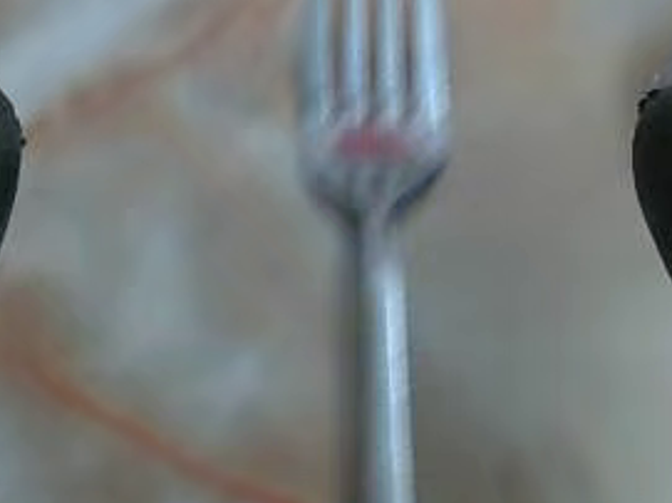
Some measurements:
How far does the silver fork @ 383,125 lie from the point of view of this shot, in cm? 16.6cm
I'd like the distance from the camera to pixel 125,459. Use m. 0.135m
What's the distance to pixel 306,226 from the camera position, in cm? 15.5cm
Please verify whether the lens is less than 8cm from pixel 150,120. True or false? false
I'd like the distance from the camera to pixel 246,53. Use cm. 17.5cm
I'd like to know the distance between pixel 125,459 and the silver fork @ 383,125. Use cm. 6.8cm
